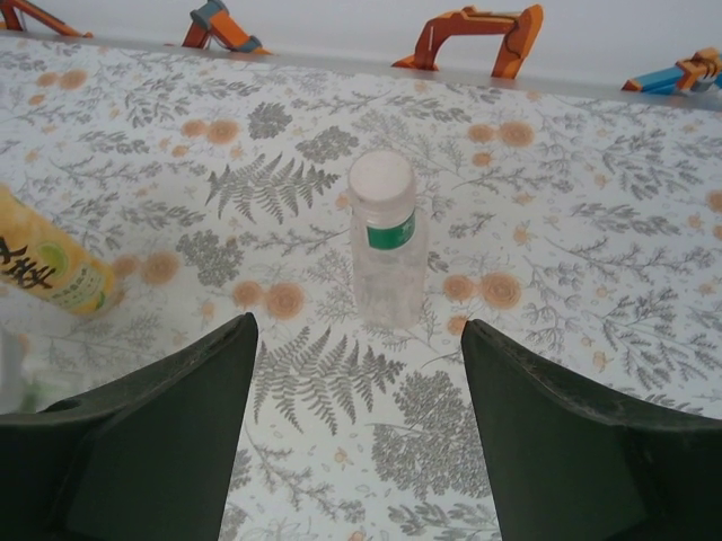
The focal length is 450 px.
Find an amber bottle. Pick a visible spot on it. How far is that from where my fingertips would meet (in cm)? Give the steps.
Where the fingertips would meet: pixel (358, 325), depth: about 14.9 cm
Amber bottle: pixel (51, 271), depth: about 38.1 cm
Forward = object depth - fingertip depth = 38.1 - 14.9 = 23.2 cm
Right of the fingertips: about -26.9 cm
Down from the fingertips: about -1.7 cm
Straight-line distance = sqrt(forward^2 + right^2 + down^2) = sqrt(23.2^2 + (-26.9)^2 + (-1.7)^2) = 35.6 cm
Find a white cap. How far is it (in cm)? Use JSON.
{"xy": [381, 176], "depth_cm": 26.1}
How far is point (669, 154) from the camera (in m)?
0.491
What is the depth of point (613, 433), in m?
0.060
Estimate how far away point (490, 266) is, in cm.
45.0
